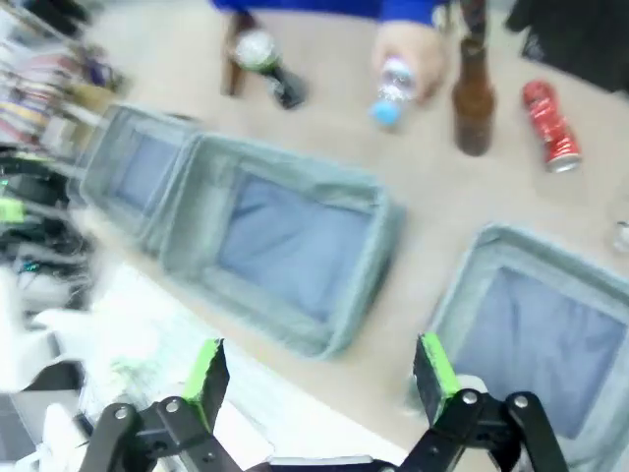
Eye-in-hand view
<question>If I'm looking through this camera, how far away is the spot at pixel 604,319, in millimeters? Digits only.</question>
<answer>322</answer>
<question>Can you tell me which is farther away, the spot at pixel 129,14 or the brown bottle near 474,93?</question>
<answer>spot at pixel 129,14</answer>
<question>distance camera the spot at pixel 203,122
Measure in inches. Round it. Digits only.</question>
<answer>25</answer>
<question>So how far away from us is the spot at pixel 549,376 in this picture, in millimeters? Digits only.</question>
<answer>340</answer>
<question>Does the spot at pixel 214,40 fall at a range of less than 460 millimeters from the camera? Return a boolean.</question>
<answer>False</answer>
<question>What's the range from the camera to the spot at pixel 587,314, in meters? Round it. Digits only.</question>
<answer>0.33</answer>
